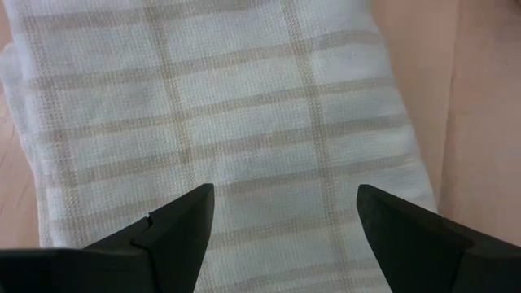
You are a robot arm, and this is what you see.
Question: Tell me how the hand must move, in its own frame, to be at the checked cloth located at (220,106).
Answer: Left 3.0 centimetres, up 3.3 centimetres, forward 2.3 centimetres.

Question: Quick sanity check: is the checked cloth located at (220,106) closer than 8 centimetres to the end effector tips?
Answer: Yes.

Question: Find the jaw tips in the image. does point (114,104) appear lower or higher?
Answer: Higher.

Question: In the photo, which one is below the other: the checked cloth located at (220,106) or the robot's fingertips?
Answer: The robot's fingertips.

